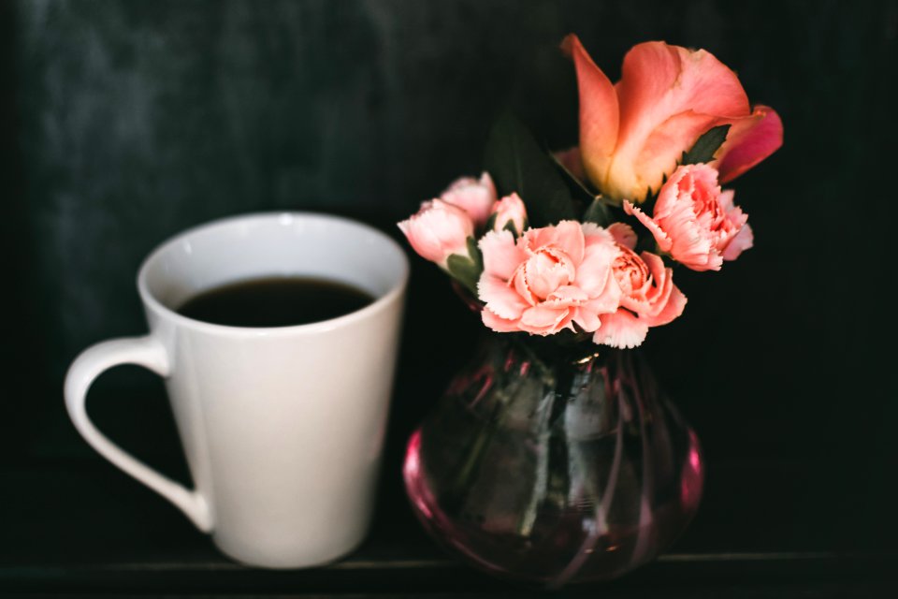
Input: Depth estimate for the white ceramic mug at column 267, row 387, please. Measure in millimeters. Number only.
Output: 413
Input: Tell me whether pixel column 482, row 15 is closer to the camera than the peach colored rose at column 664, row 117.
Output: no
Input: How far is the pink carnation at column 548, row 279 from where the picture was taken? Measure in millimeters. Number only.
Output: 375
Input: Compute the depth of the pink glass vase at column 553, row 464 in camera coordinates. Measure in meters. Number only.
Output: 0.419
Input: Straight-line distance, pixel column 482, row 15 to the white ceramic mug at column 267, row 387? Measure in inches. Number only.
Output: 6.4
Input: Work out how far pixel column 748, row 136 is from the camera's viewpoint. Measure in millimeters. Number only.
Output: 399
